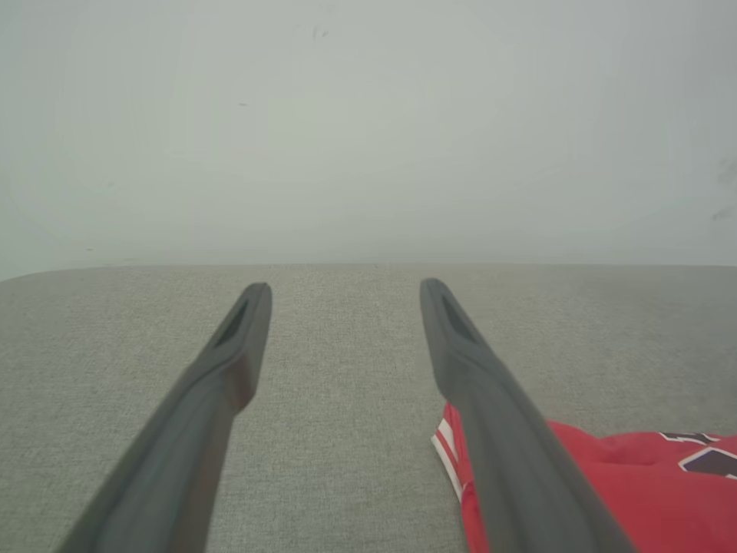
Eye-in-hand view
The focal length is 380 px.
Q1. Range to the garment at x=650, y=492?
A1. around 7.8 in

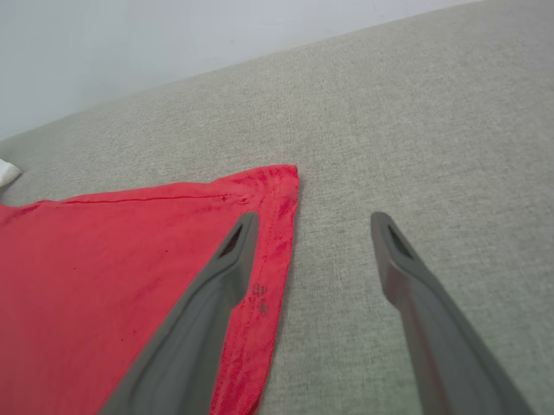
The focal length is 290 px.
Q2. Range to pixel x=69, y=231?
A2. around 8.2 in

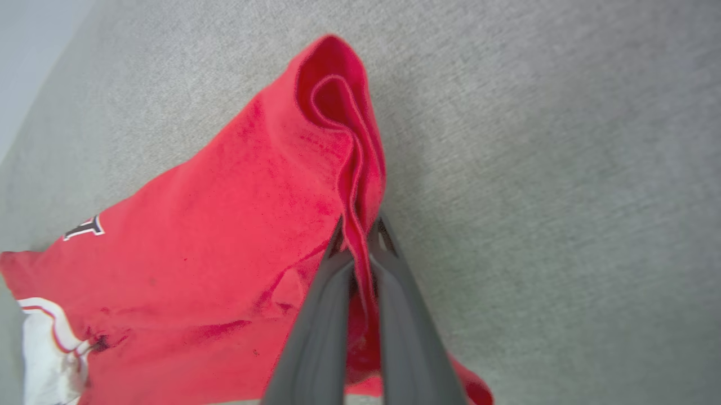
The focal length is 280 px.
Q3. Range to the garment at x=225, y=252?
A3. around 5.9 in

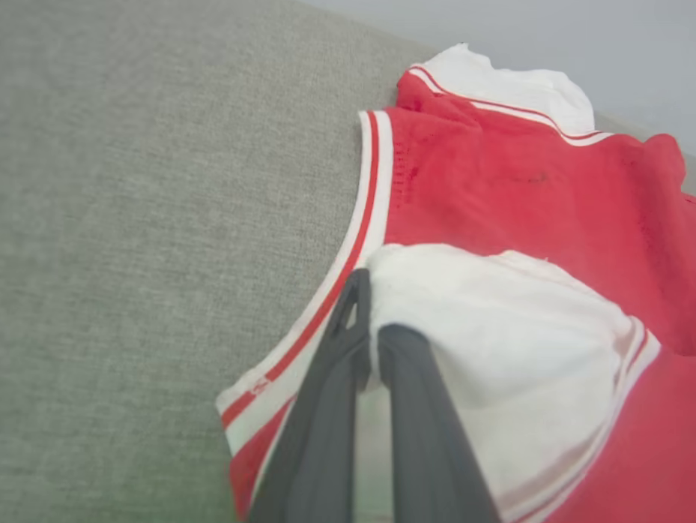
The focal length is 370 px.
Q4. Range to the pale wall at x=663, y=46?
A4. around 15.4 in

